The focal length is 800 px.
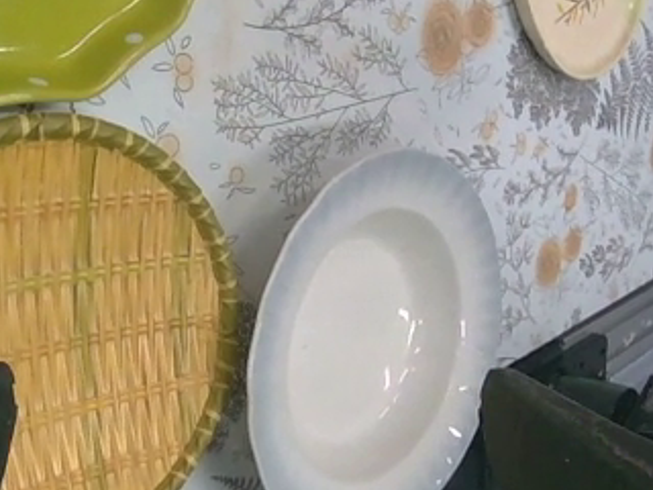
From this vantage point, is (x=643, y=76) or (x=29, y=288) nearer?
(x=29, y=288)

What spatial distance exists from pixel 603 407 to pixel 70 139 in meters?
0.455

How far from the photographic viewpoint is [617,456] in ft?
0.329

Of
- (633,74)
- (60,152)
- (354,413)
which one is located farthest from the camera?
(633,74)

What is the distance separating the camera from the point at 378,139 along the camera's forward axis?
45.3cm

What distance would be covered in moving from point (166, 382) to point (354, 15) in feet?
0.704

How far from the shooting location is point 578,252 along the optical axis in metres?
0.663

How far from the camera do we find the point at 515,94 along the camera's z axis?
0.558 metres

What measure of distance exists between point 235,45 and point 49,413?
0.181 metres

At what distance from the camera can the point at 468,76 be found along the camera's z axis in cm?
51.3

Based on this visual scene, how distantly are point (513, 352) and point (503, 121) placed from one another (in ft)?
0.561

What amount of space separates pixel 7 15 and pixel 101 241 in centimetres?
9.0

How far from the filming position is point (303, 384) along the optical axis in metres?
0.417

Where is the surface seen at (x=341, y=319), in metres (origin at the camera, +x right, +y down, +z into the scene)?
(0.008, 0.041, 0.435)

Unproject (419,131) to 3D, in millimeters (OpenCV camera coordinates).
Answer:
(53, -66, 481)

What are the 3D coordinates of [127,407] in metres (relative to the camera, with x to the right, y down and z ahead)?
(-0.084, 0.068, 0.328)

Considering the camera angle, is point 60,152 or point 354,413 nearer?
point 60,152

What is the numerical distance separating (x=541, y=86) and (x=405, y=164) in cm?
22.0

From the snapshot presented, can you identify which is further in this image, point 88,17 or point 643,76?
point 643,76

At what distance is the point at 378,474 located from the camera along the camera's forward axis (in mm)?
438

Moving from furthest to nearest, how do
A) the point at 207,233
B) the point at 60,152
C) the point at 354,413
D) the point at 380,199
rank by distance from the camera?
1. the point at 354,413
2. the point at 380,199
3. the point at 207,233
4. the point at 60,152

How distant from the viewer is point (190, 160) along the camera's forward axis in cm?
35.5

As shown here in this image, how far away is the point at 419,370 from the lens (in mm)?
478
